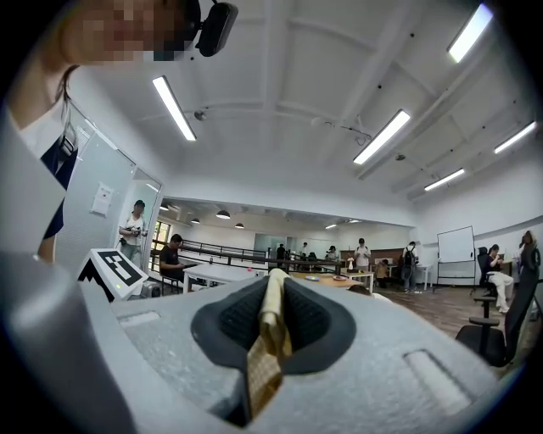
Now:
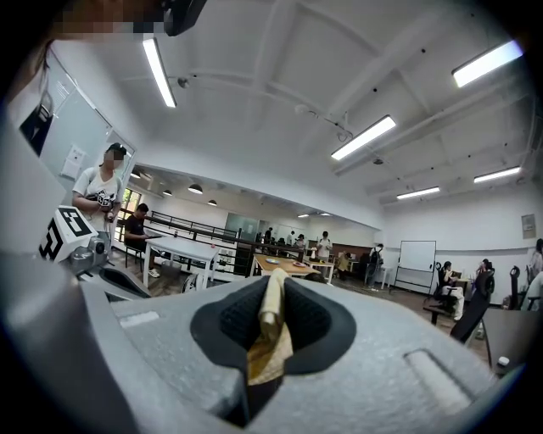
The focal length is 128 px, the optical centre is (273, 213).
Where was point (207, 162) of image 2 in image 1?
[232, 187]
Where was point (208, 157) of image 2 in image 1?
[232, 182]
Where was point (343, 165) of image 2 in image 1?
[365, 168]
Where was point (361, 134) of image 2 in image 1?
[379, 134]
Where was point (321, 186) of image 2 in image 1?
[346, 193]
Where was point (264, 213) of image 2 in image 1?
[291, 229]
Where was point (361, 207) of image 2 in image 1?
[390, 207]
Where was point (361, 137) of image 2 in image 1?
[380, 137]
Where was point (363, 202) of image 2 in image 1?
[391, 201]
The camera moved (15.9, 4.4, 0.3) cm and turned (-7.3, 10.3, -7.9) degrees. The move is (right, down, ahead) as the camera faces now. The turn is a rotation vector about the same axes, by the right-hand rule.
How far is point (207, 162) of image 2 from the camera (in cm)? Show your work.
Match in image 1: (232, 187)
Lens distortion: too large to triangulate
Depth ≈ 287.3 cm
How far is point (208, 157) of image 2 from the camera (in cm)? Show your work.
Match in image 1: (232, 182)
Lens distortion: too large to triangulate
Depth ≈ 289.1 cm
